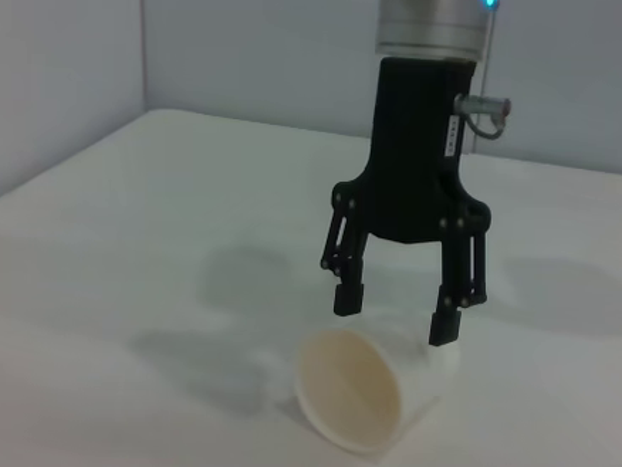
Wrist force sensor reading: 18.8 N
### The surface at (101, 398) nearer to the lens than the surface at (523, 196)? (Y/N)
Y

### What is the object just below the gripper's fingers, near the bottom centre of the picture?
A white cup on its side

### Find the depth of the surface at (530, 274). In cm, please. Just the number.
69.6

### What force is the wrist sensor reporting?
The wrist sensor is reporting a force of 18.8 N.

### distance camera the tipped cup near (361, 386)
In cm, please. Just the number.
47.0

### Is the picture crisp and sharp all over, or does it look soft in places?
It looks soft and somewhat blurry in places.

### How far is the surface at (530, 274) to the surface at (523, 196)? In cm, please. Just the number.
17.5

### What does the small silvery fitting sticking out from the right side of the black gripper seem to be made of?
It seems to be made of metal.

